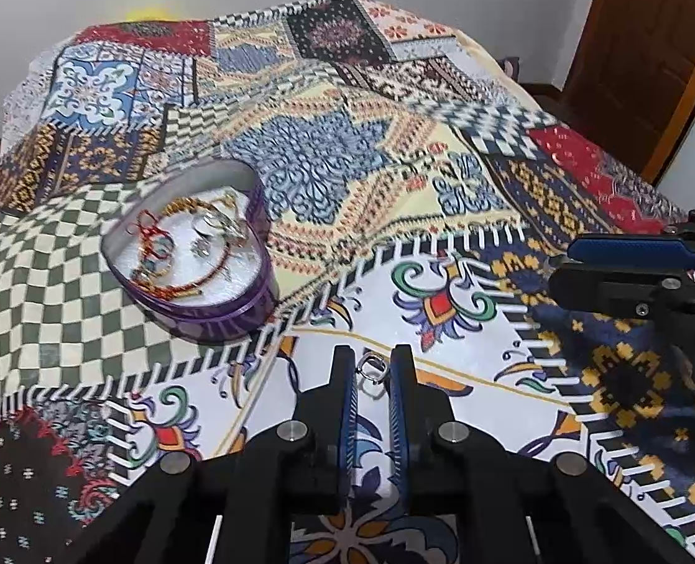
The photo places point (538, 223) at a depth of 221 mm.
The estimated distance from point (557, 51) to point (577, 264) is 2236 mm.
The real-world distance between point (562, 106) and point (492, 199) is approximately 2122 mm.
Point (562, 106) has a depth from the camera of 1754 mm.
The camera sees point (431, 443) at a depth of 79 mm.
